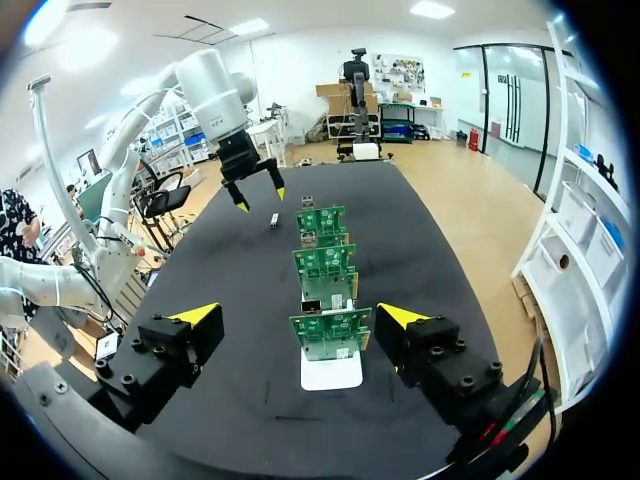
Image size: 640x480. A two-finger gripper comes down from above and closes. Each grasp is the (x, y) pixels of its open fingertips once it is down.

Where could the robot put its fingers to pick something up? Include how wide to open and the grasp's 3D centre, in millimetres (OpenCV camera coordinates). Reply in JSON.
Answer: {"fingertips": [[285, 322], [378, 324]], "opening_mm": 82, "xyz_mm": [21, 79, 169]}

